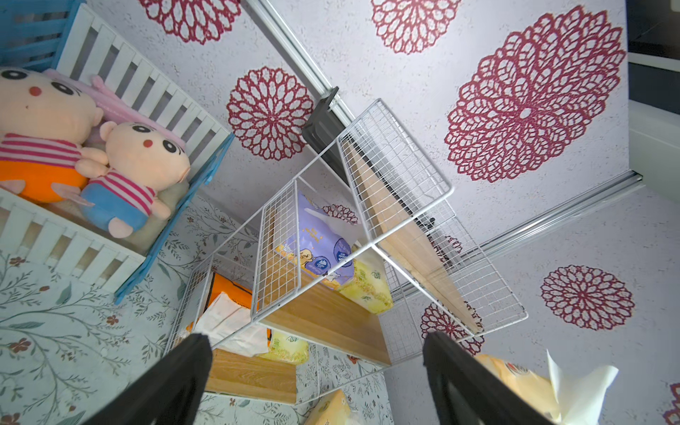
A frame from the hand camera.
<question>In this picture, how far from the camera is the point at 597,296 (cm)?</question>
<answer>I'd say 63.2 cm.</answer>
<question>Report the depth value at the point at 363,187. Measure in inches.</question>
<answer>10.3 in, roughly.</answer>
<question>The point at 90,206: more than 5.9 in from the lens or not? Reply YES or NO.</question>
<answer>YES.</answer>
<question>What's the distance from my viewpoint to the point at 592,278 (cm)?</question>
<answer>65.7 cm, roughly.</answer>
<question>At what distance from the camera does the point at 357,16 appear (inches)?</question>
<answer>Estimated at 18.3 in.</answer>
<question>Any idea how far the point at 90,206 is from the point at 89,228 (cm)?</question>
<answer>That's roughly 4.0 cm.</answer>
